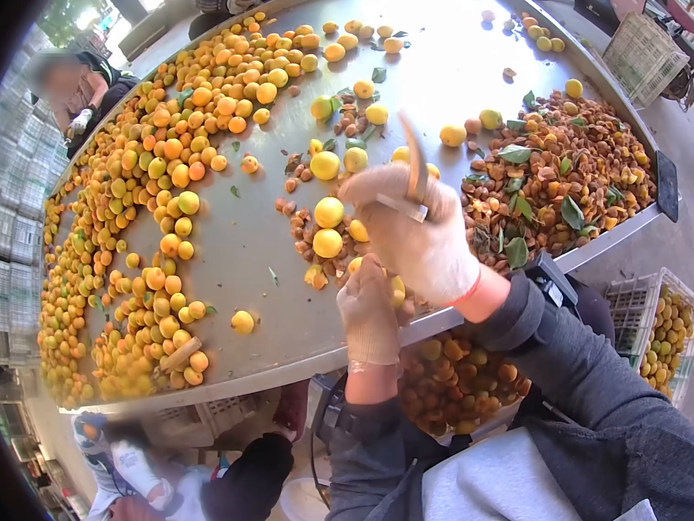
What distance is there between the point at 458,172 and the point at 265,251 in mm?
370

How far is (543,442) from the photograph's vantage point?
0.184 metres

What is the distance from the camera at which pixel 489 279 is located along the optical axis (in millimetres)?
215

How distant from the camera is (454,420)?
0.497m

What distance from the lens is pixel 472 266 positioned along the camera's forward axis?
0.214 m

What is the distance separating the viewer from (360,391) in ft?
0.905

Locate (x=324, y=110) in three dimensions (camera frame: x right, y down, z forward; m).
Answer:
(-0.051, -0.274, 0.467)

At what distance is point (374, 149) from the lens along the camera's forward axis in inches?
18.79

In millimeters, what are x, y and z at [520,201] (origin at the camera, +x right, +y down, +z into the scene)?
(259, -91, 360)

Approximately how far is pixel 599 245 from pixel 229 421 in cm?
97.5

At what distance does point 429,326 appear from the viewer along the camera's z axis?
1.133 feet

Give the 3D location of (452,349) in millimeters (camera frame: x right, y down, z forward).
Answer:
(216, 188, 537)

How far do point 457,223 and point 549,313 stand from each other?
141 millimetres

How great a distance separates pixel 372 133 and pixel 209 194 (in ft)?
1.155

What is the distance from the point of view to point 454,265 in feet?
0.639

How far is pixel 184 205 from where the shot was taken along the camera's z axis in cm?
48.4
